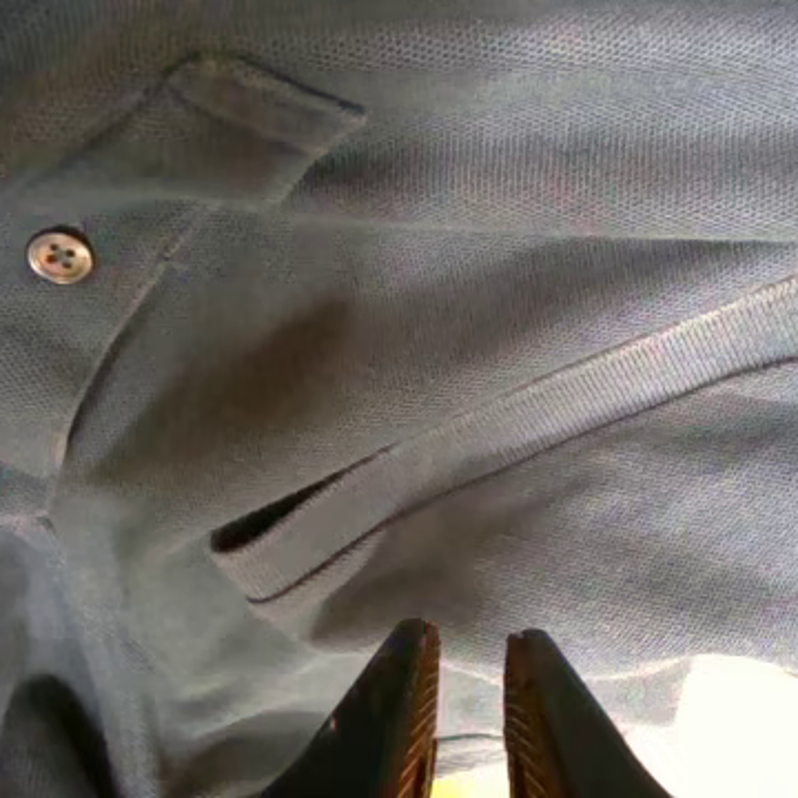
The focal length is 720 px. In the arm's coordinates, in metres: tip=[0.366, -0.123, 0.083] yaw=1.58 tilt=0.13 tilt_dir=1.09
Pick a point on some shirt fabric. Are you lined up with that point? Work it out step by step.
Shirt fabric: at (619, 322)
Where the gripper would land: (436, 384)
Offset right in the picture ≈ 0.042 m
Offset up in the picture ≈ 0.013 m
Picture right, in the arm's axes = (cos(yaw), sin(yaw)) = (cos(1.58), sin(1.58)) = (-0.009, 1.000)
Picture up, in the arm's axes = (-sin(yaw), cos(yaw)) = (-1.000, -0.009)
Move = offset right × picture right + offset up × picture up = 0.042 × (-0.009, 1.000) + 0.013 × (-1.000, -0.009) = (-0.013, 0.042) m
Target = tip + move = (0.366, -0.123) + (-0.013, 0.042) = (0.353, -0.081) m
Length of the move = √((-0.013)² + 0.042²) = 0.044 m
Lined up (within 0.02 m)? 0.044 ≥ 0.02, so no
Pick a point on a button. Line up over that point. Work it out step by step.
Button: at (47, 244)
Where the gripper would land: (436, 384)
Offset right in the picture ≈ -0.075 m
Offset up in the picture ≈ 0.034 m
Picture right, in the arm's axes = (cos(yaw), sin(yaw)) = (cos(1.58), sin(1.58)) = (-0.009, 1.000)
Picture up, in the arm's axes = (-sin(yaw), cos(yaw)) = (-1.000, -0.009)
Move = offset right × picture right + offset up × picture up = -0.075 × (-0.009, 1.000) + 0.034 × (-1.000, -0.009) = (-0.033, -0.075) m
Target = tip + move = (0.366, -0.123) + (-0.033, -0.075) = (0.333, -0.198) m
Length of the move = √((-0.033)² + (-0.075)²) = 0.082 m
Already lined up (within 0.02 m)? 0.082 ≥ 0.02, so no
